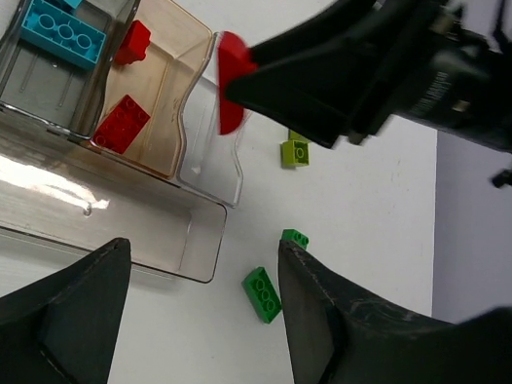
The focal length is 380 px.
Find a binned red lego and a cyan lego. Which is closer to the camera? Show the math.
Binned red lego: pixel (119, 130), depth ≈ 35.4 cm
Cyan lego: pixel (50, 27), depth ≈ 31.9 cm
Comparison: 31.9 < 35.4
Closer: cyan lego
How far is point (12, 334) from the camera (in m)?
0.064
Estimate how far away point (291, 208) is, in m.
0.528
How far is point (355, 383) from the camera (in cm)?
6.6
